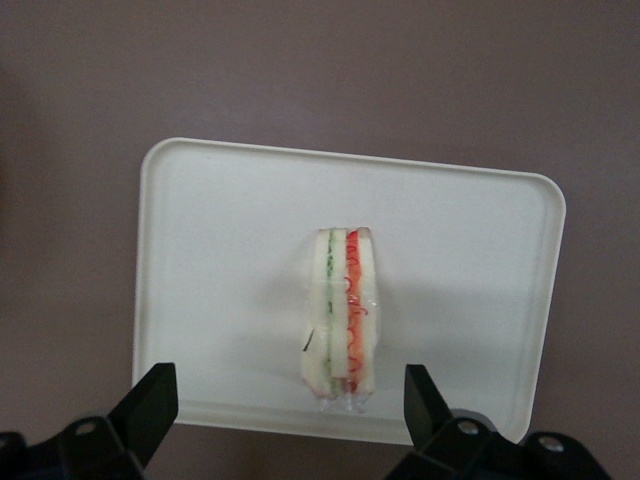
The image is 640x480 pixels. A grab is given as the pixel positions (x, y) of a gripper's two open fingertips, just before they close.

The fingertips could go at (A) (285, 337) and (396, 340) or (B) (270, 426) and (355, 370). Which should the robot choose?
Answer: A

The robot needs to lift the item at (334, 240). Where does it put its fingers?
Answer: [[301, 329], [383, 323]]

